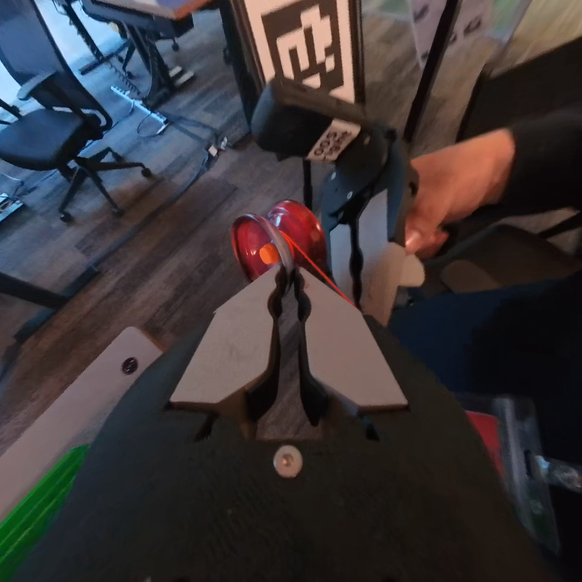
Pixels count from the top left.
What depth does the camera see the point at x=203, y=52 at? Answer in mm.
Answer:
2535 mm
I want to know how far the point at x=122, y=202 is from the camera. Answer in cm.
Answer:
179.3 cm
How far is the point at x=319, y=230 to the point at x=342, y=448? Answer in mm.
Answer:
119 mm
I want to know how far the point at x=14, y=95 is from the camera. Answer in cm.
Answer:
260.0 cm
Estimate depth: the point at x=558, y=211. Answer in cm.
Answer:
137.9 cm
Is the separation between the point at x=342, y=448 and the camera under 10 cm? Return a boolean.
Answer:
True
